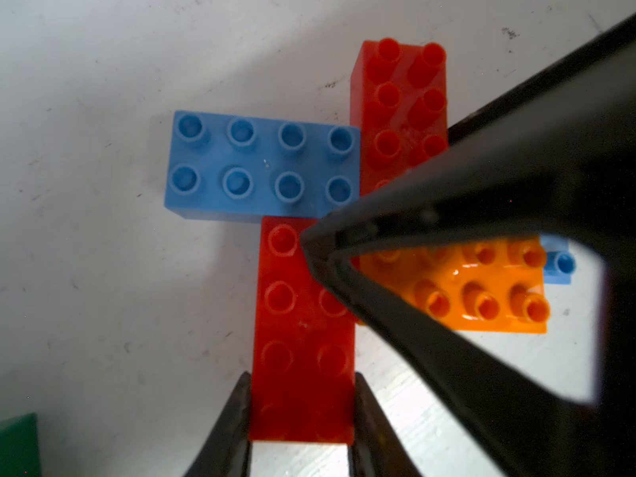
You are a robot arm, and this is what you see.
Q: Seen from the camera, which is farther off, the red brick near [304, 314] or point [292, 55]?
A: Point [292, 55], by depth.
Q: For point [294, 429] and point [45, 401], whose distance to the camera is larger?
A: Point [45, 401] is the farther one.
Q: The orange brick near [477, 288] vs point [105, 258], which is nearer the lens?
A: The orange brick near [477, 288] is the nearer one.
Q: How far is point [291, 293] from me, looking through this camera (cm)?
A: It's roughly 8.5 cm from the lens.
